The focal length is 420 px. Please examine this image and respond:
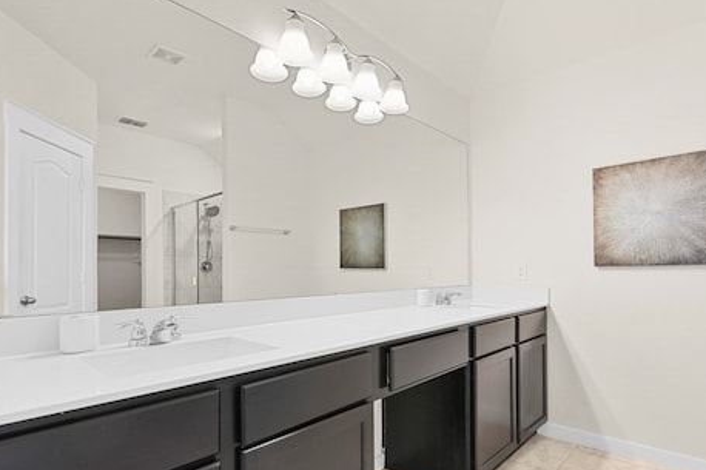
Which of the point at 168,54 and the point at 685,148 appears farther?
the point at 685,148

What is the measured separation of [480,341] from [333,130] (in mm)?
1247

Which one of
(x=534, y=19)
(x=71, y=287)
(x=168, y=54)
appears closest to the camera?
(x=71, y=287)

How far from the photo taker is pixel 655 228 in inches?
87.6

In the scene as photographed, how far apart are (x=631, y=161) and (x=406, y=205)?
1.25 metres

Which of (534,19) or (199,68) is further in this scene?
(534,19)

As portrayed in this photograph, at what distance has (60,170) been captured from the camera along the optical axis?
1.29 m

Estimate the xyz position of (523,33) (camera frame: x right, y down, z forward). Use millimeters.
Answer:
(1005, -1174, 2584)

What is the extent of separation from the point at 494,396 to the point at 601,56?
203cm

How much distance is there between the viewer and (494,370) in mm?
2006

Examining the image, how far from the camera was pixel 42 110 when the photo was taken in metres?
1.26

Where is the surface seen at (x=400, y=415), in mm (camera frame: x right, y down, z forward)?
(246, 940, 2114)

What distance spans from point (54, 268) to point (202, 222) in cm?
50

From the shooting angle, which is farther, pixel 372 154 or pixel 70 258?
pixel 372 154

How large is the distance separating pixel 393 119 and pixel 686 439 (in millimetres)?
2317

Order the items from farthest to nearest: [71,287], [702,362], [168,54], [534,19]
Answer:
[534,19] > [702,362] > [168,54] > [71,287]

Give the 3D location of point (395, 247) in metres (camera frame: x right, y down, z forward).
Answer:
(0.25, 0.08, 2.47)

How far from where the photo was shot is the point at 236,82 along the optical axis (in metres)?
1.78

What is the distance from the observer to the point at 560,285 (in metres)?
2.56

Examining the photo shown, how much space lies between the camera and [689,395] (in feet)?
6.90

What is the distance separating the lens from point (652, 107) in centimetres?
231

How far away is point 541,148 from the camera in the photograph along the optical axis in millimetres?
2694

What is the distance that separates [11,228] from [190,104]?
742 mm
